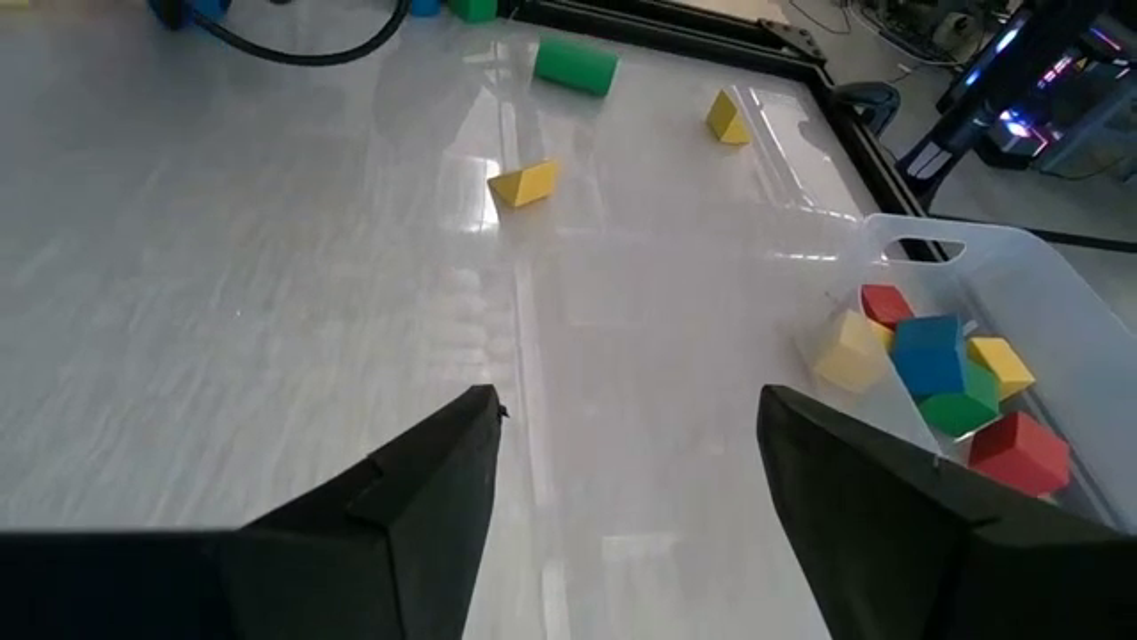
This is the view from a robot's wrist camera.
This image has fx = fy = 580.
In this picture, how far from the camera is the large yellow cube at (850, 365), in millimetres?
318 mm
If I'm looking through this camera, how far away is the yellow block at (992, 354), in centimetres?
33.8 cm
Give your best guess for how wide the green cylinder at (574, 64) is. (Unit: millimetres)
31 mm
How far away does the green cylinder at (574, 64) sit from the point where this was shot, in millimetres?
443 mm
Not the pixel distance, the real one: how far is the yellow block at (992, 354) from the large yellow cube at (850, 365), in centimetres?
9.7 cm
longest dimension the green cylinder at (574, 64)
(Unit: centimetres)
6.0 cm
